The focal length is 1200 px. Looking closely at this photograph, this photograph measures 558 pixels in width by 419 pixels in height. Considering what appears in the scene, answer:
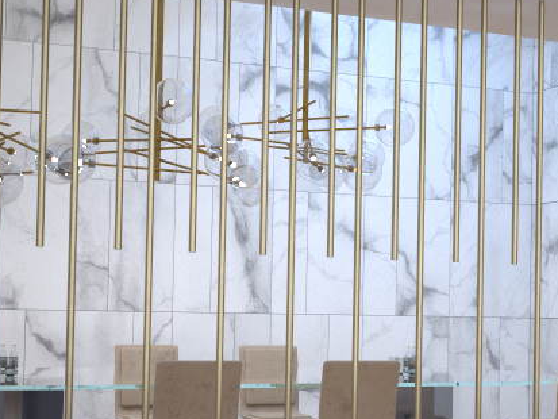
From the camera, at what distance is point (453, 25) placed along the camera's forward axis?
199 inches

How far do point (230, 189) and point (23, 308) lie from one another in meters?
4.02

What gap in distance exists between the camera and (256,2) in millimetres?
4825

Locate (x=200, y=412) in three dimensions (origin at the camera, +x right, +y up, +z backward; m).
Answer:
(-0.44, -1.16, -6.83)

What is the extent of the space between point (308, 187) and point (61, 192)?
8.09ft

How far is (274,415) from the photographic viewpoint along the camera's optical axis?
9.35 m

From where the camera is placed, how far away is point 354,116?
1254 centimetres

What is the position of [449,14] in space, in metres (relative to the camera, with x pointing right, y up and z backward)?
(0.70, 0.80, -4.89)

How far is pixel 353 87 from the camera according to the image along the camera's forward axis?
494 inches

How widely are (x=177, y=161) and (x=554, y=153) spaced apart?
4023 millimetres

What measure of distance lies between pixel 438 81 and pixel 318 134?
152cm

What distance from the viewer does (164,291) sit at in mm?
11780

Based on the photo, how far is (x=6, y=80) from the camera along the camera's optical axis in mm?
11467

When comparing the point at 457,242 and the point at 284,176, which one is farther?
the point at 284,176

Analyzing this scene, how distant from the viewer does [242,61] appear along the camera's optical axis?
40.0 feet

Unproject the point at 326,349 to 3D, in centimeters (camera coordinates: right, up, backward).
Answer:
(49, -143, -1225)

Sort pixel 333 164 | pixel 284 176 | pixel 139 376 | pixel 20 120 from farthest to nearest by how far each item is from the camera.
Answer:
pixel 284 176
pixel 20 120
pixel 139 376
pixel 333 164

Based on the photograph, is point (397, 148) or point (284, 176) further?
point (284, 176)

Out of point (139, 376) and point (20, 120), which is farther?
point (20, 120)

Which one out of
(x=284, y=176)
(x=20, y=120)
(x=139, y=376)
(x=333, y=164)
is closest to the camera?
(x=333, y=164)

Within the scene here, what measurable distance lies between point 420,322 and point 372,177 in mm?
3826

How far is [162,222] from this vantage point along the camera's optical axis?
1182cm

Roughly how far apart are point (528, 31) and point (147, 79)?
7.17 meters
